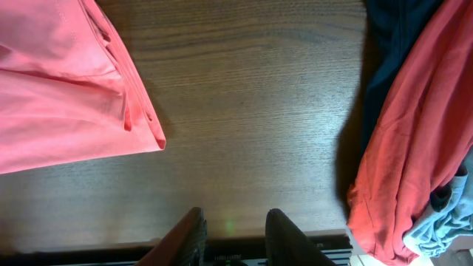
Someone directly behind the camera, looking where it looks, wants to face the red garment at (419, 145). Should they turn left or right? right
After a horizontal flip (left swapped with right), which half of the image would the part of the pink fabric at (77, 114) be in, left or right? right
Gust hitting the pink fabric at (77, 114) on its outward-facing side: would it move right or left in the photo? right
